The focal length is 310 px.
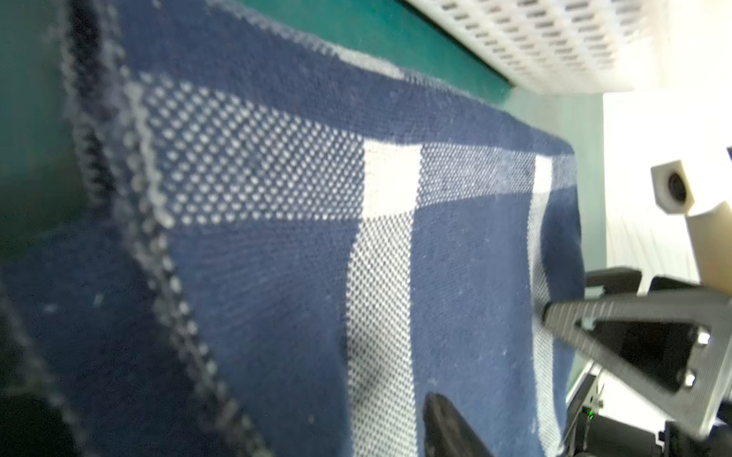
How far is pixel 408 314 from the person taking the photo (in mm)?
109

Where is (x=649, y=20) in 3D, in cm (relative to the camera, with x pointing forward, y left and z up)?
(12.3, -10.4, 7.1)

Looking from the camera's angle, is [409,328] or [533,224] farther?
[533,224]

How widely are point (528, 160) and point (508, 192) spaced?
0.103 feet

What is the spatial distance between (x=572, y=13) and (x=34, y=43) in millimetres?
163

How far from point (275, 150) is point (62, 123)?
0.140 feet

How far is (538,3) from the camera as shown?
0.12m

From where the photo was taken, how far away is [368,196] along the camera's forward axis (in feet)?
0.31

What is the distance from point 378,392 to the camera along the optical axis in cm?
9.8

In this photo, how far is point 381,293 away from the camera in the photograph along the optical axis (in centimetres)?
10.0

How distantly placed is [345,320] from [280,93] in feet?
0.19

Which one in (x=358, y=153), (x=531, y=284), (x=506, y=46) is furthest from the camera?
(x=531, y=284)

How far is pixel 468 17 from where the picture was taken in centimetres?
14.0

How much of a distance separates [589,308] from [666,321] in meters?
0.03

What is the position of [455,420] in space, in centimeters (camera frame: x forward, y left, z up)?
(8.2, -2.4, -4.8)

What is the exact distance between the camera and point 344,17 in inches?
4.61

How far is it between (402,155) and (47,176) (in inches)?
3.55

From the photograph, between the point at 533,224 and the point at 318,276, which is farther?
the point at 533,224

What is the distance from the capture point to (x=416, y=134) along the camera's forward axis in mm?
111

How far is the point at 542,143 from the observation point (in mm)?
194

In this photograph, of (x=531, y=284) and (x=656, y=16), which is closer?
(x=656, y=16)

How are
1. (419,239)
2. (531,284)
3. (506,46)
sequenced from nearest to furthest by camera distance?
1. (419,239)
2. (506,46)
3. (531,284)

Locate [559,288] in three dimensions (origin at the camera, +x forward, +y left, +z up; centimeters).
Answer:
(21.2, -12.7, -3.7)
